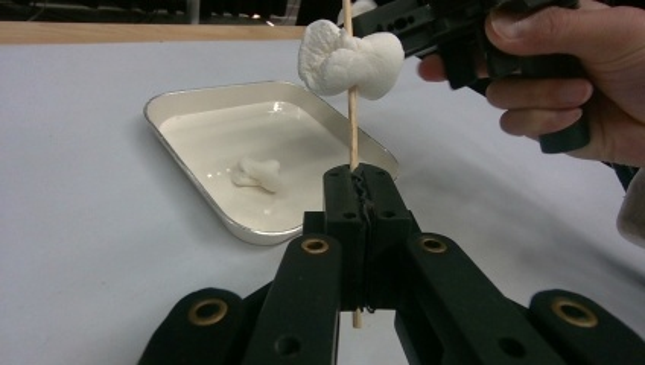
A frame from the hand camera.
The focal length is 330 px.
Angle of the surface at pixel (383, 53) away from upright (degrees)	18
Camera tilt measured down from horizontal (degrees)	39
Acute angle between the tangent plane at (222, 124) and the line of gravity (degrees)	89
